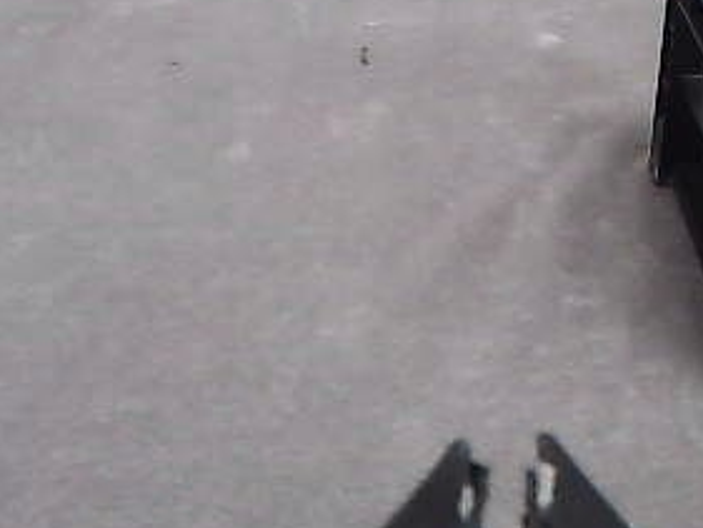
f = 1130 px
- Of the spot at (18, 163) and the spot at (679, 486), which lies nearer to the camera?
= spot at (679, 486)
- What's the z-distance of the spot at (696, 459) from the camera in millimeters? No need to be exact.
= 274
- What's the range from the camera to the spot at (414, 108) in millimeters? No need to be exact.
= 429
